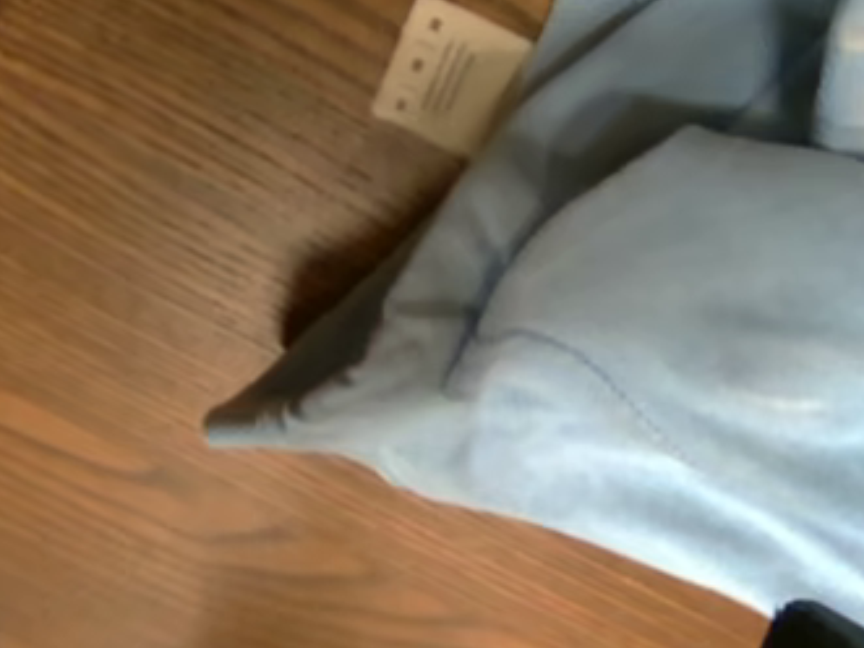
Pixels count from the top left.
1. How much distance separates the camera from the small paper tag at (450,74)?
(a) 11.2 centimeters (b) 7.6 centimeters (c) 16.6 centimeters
(c)
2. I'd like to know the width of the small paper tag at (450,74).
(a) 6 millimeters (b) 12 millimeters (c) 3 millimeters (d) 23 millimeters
(d)
